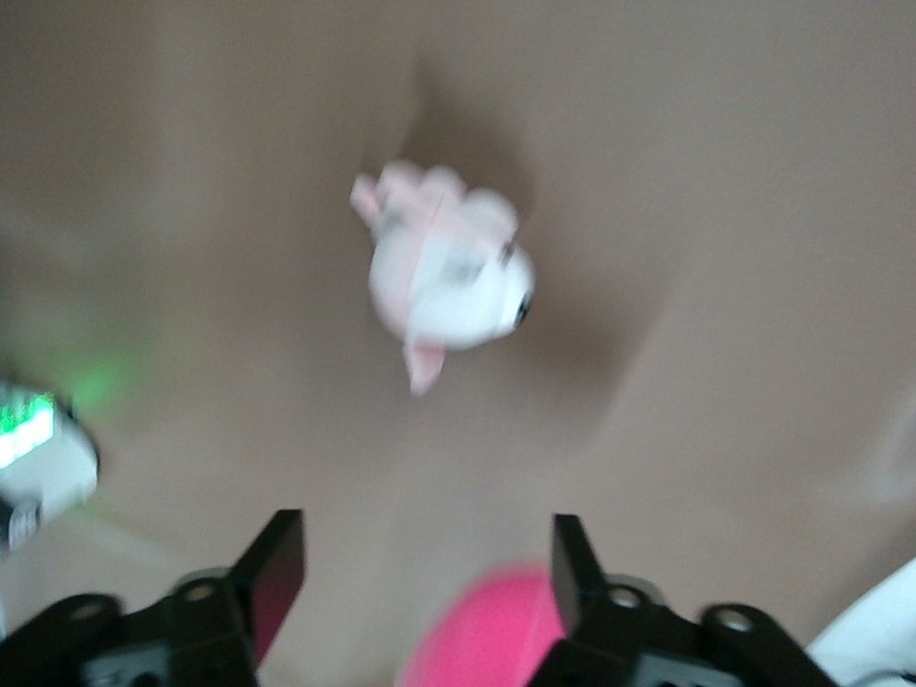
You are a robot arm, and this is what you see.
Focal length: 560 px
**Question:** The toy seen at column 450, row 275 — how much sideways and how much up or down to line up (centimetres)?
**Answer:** right: 0.2, up: 9.4

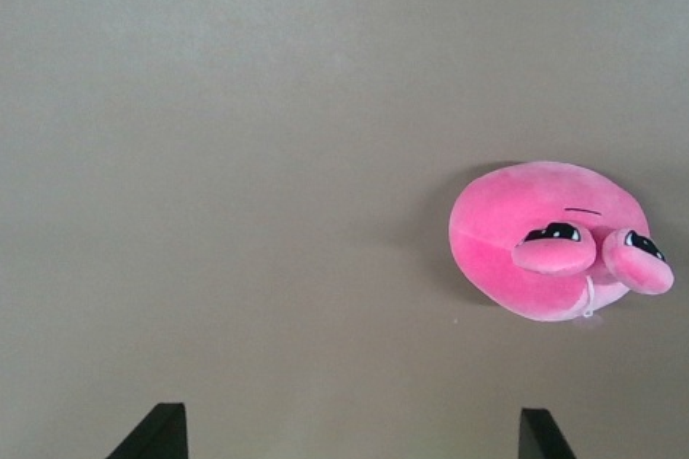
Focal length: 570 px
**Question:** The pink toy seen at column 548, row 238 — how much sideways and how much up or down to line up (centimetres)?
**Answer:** right: 13.7, up: 3.1

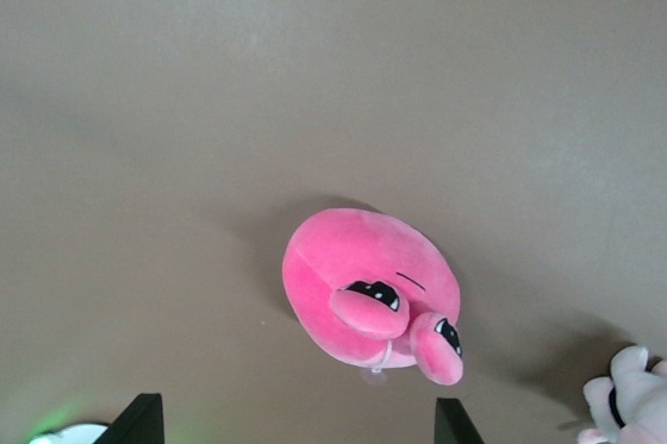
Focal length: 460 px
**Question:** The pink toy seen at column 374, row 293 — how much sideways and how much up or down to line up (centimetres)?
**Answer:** right: 4.7, up: 1.0

